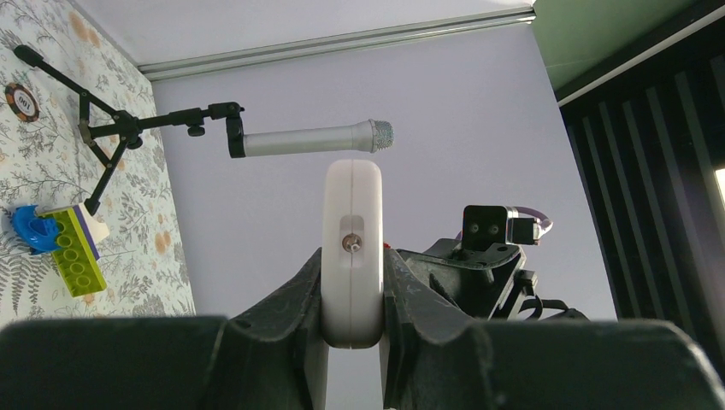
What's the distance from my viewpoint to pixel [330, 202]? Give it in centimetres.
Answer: ~10.1 centimetres
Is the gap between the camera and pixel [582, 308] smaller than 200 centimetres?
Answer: yes
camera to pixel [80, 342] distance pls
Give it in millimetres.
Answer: ~33 millimetres
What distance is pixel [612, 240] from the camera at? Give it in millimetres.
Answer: ~2414 millimetres
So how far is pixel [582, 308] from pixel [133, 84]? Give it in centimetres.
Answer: ~108.6 centimetres
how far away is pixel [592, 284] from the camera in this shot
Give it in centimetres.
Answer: ~88.9 centimetres
